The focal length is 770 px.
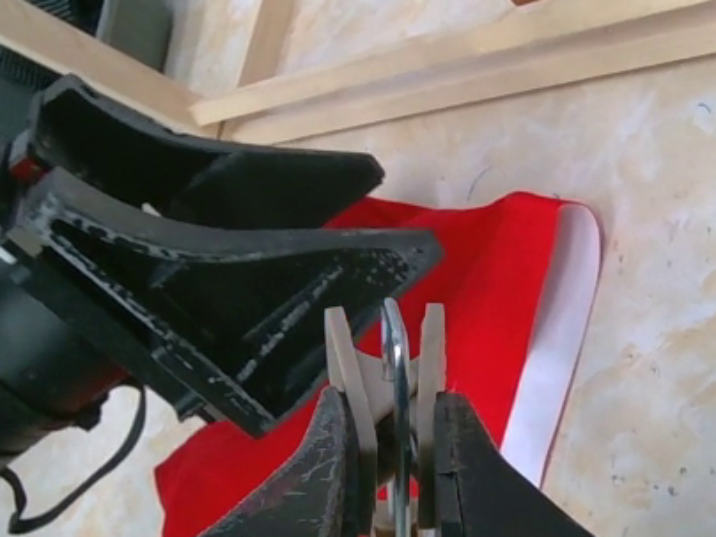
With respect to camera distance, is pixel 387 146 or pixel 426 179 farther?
pixel 387 146

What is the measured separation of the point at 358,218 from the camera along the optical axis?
0.380m

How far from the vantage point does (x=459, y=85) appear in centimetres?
35.8

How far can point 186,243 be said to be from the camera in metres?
0.218

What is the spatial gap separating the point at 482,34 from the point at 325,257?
132mm

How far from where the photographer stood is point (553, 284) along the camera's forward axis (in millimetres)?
304

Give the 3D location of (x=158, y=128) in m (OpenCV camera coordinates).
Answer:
(-0.072, -0.051, 0.291)

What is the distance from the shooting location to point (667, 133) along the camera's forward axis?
11.29 inches

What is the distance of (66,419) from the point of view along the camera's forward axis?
263 mm

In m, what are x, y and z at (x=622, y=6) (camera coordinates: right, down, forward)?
(0.094, -0.093, 0.267)

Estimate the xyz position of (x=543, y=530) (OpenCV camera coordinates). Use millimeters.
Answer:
(20, 28, 79)

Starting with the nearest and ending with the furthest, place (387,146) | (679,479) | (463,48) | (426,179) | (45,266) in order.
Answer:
(45,266)
(679,479)
(463,48)
(426,179)
(387,146)

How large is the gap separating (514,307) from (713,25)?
0.127 m

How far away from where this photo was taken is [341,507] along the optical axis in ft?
0.298

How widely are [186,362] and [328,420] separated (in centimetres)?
11.4

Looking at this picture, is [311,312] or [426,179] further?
[426,179]

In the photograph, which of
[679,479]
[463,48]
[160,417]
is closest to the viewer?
[679,479]

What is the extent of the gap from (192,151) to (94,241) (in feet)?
0.288

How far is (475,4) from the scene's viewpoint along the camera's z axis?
0.393 m

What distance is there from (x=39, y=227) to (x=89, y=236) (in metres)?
0.016

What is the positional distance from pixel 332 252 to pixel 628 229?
121 millimetres

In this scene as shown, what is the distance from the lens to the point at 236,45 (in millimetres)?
576

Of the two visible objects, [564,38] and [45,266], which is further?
[564,38]
